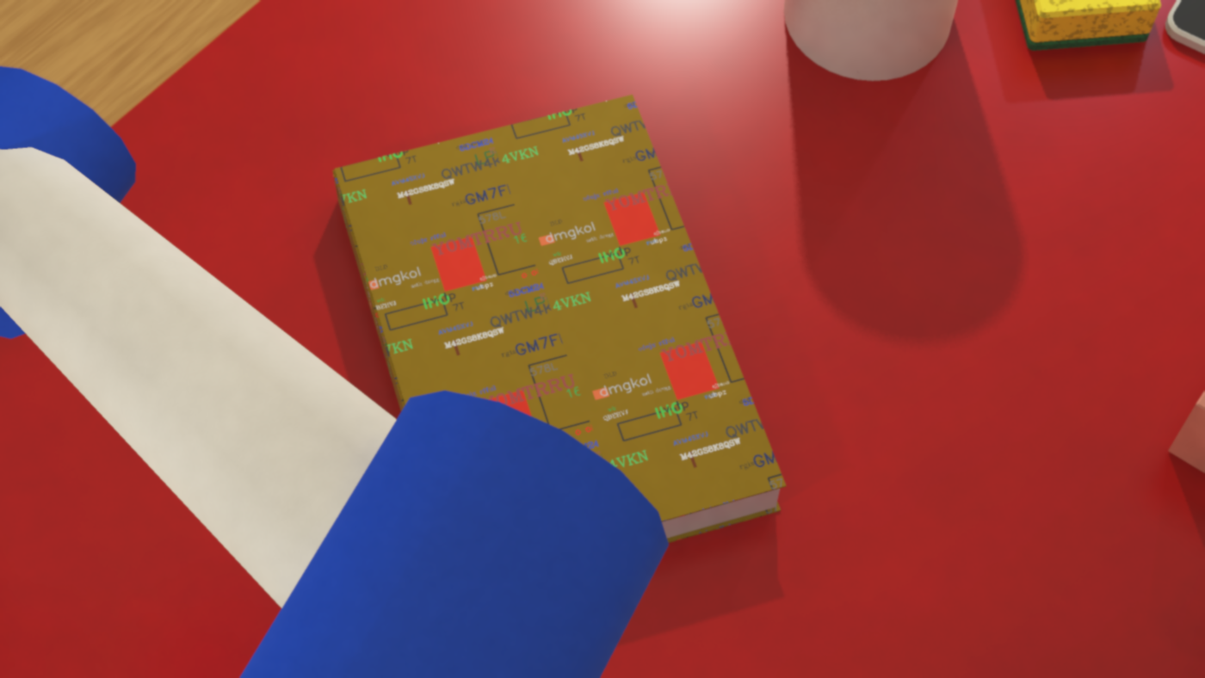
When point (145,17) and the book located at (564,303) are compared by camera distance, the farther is point (145,17).
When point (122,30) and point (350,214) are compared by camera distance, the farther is point (122,30).
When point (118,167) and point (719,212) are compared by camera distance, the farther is point (719,212).
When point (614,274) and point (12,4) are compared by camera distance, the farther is point (12,4).
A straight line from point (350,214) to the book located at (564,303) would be 108 millimetres long.
